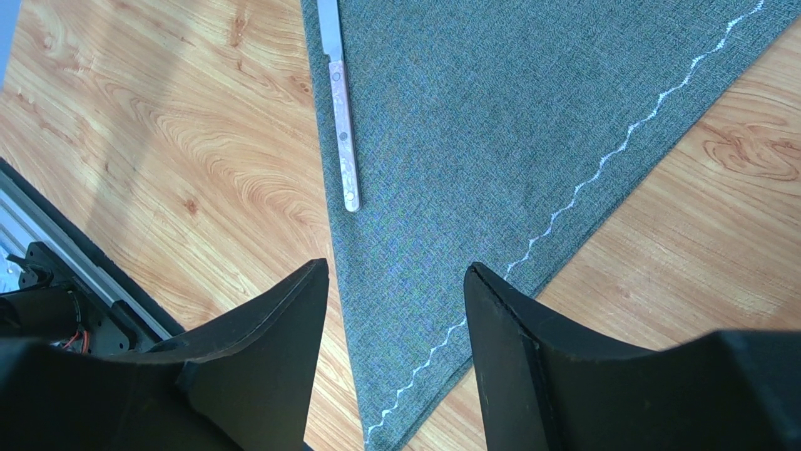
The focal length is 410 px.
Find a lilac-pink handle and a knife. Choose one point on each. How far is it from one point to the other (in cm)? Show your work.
Lilac-pink handle: at (338, 64), depth ≈ 31.0 cm
Knife: at (348, 185), depth ≈ 31.3 cm
Gap across the image ≈ 9.3 cm
Depth gap = 31.3 − 31.0 = 0.3 cm
Total distance = √(gap across the image² + depth gap²) = √(9.3² + 0.3²) = 9.3 cm
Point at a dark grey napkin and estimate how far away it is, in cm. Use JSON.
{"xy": [527, 99], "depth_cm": 26.4}
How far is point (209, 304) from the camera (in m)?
0.39
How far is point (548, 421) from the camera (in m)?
0.07
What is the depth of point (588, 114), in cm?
25.0
